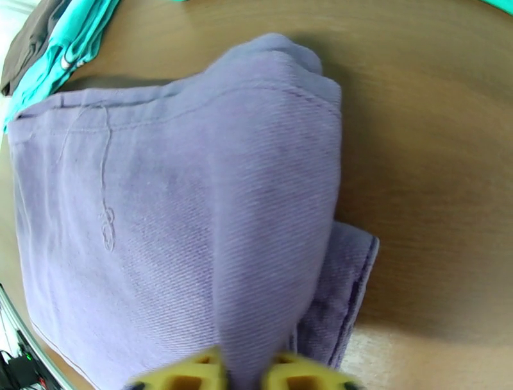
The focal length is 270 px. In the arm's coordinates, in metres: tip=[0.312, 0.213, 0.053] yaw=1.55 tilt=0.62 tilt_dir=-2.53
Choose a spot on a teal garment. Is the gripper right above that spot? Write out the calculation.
Teal garment: at (75, 38)
Spot straight below the gripper: (258, 347)
Offset right in the image ≈ -0.187 m
Offset up in the image ≈ 0.219 m
Image right, in the arm's axes = (cos(yaw), sin(yaw)) = (cos(1.55), sin(1.55)) = (0.021, 1.000)
Image up, in the arm's axes = (-sin(yaw), cos(yaw)) = (-1.000, 0.021)
Move = offset right × image right + offset up × image up = -0.187 × (0.021, 1.000) + 0.219 × (-1.000, 0.021) = (-0.223, -0.182) m
New position = tip + move = (0.312, 0.213) + (-0.223, -0.182) = (0.089, 0.031) m
Distance to move = √((-0.223)² + (-0.182)²) = 0.288 m
Lined up (within 0.02 m)? 0.288 ≥ 0.02, so no
